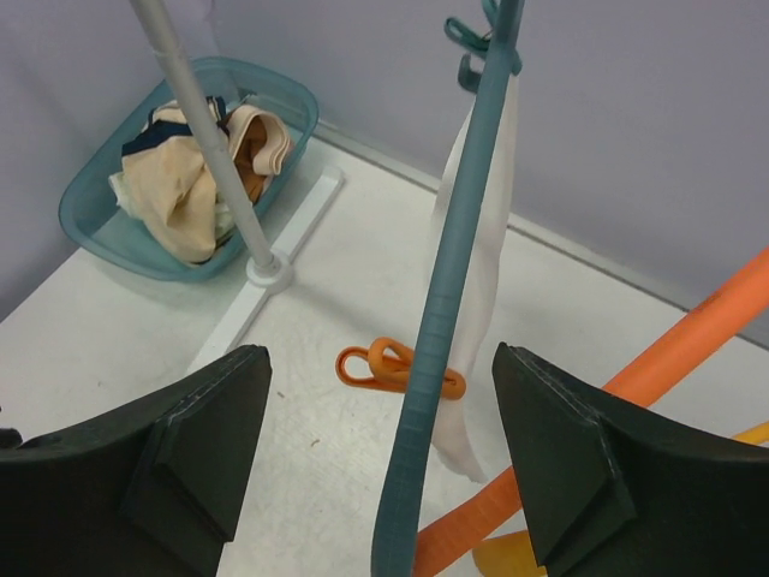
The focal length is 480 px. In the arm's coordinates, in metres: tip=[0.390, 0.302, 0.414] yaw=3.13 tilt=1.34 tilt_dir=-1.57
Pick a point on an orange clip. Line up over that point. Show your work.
Orange clip: at (388, 369)
Spot straight below the gripper: (378, 375)
Gap right in the picture ~ 0.003 m
Gap up in the picture ~ 0.003 m
Picture right, in the arm's axes = (cos(yaw), sin(yaw)) = (cos(3.13), sin(3.13)) = (-1.000, 0.012)
Picture up, in the arm's axes = (-sin(yaw), cos(yaw)) = (-0.012, -1.000)
Move = gap right * picture right + gap up * picture up = 0.003 * (-1.000, 0.012) + 0.003 * (-0.012, -1.000) = (-0.003, -0.003) m
New position = tip + move = (0.390, 0.302) + (-0.003, -0.003) = (0.387, 0.299) m
Distance to move = sqrt((-0.003)**2 + (-0.003)**2) = 0.004 m
Lined up already (within 0.02 m)? 0.004 < 0.02, so yes
